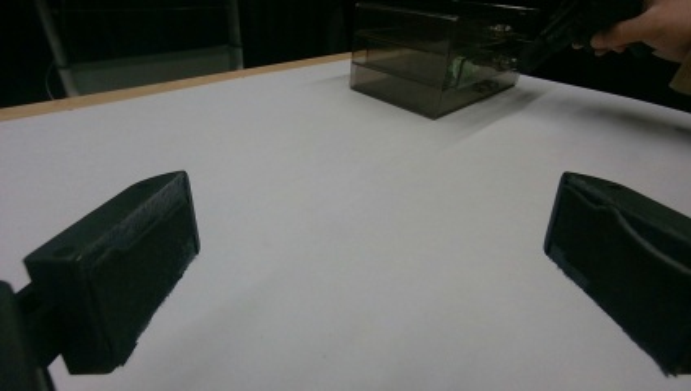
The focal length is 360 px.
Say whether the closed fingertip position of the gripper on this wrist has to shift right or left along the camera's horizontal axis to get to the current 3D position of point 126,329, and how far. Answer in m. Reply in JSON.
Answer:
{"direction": "left", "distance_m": 0.050}

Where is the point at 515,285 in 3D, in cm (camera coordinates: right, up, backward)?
(9.5, -5.1, -19.8)

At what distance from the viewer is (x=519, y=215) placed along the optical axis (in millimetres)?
256

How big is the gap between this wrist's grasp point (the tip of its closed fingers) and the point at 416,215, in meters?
0.142

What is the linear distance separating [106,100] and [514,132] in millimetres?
462

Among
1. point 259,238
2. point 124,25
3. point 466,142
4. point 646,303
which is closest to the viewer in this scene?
point 646,303

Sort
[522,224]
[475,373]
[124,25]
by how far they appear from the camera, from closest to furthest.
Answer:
[475,373], [522,224], [124,25]

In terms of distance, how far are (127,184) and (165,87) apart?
0.251 m

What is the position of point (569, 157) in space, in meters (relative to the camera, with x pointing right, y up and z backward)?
(0.223, 0.039, -0.350)

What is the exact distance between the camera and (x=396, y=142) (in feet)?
1.156

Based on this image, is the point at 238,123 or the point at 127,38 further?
the point at 127,38

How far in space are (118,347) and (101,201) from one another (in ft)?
0.701

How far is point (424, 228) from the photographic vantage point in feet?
0.774

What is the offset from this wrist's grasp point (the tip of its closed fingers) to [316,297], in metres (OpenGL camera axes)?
(-0.025, -0.050, -0.070)

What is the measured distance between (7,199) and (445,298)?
0.933ft

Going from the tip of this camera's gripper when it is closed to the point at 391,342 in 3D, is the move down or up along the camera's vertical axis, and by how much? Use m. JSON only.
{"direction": "down", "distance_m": 0.066}

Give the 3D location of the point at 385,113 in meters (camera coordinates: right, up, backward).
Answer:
(0.047, 0.098, -0.420)

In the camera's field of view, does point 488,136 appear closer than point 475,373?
No

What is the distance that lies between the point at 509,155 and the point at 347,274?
23.1 centimetres

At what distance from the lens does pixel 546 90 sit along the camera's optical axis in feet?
1.848

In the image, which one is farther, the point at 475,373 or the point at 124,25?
the point at 124,25

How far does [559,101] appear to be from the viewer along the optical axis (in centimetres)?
51.4

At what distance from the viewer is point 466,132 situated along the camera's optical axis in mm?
387

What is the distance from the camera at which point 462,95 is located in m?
0.427

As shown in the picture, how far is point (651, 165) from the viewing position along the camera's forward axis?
0.345 m

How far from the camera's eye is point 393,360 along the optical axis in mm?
154

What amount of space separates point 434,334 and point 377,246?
0.066 metres
